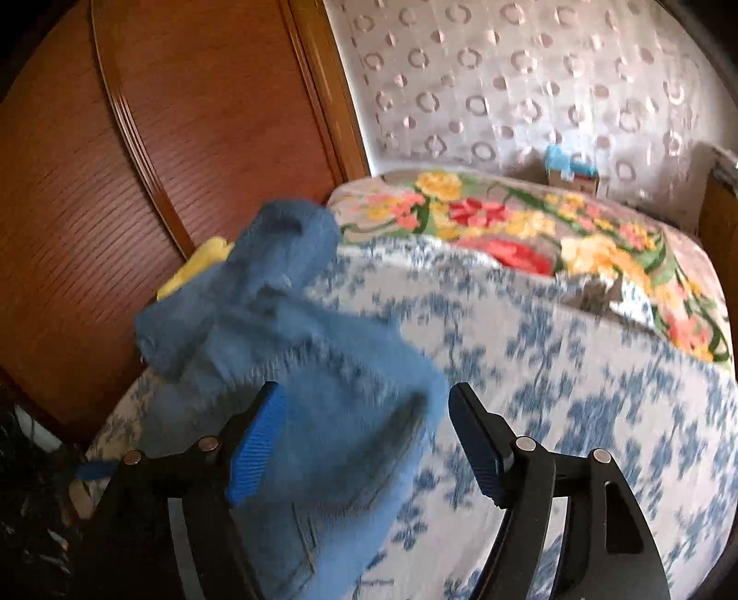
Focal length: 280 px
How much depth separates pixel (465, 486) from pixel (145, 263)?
about 45.7 centimeters
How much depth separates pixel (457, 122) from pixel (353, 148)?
about 39.6 centimeters
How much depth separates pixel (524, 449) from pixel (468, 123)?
about 126.8 centimeters
